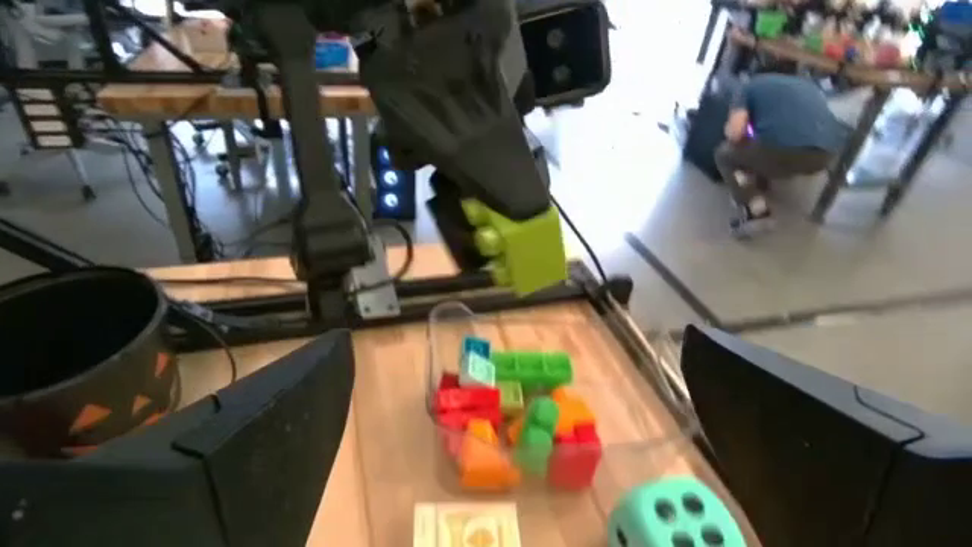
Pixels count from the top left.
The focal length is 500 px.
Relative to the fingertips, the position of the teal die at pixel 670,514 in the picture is lower.
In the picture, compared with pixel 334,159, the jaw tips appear lower.
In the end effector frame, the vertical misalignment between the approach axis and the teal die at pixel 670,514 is 10 inches down.
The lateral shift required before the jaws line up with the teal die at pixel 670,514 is 5 inches to the right.
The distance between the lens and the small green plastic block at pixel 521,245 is 6 inches.
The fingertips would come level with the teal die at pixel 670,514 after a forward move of 8 inches.
